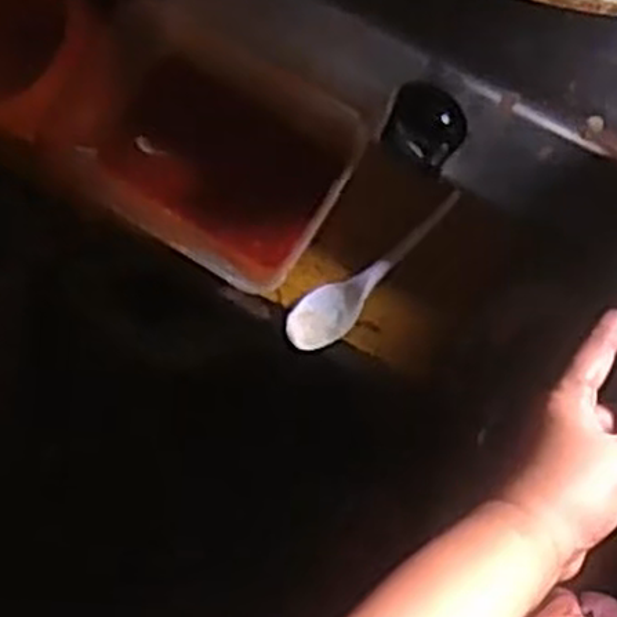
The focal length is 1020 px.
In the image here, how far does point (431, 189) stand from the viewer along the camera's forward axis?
612 mm

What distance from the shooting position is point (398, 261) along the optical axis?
62.8 centimetres

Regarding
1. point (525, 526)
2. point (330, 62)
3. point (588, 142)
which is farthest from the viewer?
point (330, 62)

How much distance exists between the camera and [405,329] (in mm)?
639

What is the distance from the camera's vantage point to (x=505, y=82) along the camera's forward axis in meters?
0.533

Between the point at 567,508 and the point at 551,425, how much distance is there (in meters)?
0.043

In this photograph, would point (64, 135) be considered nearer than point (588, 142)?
No

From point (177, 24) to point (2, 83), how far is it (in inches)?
4.36

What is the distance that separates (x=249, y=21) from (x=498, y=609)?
1.217 ft

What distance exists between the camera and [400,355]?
2.107ft

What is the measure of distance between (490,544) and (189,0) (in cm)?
37.3

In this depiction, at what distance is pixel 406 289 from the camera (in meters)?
0.635

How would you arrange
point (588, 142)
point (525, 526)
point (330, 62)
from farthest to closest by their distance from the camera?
point (330, 62) → point (588, 142) → point (525, 526)

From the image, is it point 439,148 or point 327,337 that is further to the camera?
point 327,337

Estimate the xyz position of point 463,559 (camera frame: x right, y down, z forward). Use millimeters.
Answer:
(65, 106, 433)

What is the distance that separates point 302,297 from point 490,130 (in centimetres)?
16.2

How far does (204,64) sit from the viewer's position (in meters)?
0.639

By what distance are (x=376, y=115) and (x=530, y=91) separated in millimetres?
97

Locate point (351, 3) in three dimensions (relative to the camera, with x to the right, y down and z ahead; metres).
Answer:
(0.024, -0.171, 0.569)

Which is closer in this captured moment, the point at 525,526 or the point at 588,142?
the point at 525,526

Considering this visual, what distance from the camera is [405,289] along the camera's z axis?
25.00 inches

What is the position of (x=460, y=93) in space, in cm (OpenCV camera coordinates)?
(8.3, -11.8, 55.2)

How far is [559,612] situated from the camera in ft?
1.415
